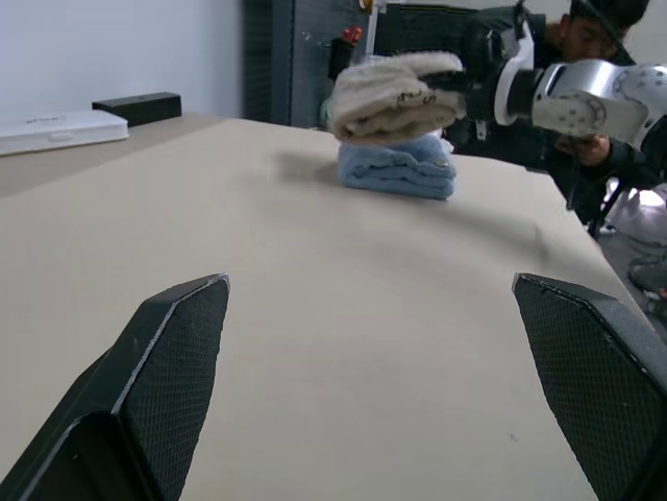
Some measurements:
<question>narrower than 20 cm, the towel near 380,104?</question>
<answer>yes</answer>
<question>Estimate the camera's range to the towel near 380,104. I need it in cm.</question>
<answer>45.9</answer>
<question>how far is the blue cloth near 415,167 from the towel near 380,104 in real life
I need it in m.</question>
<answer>0.094</answer>
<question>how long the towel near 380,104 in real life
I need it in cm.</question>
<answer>13.3</answer>
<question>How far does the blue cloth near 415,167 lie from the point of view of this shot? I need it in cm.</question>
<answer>51.3</answer>
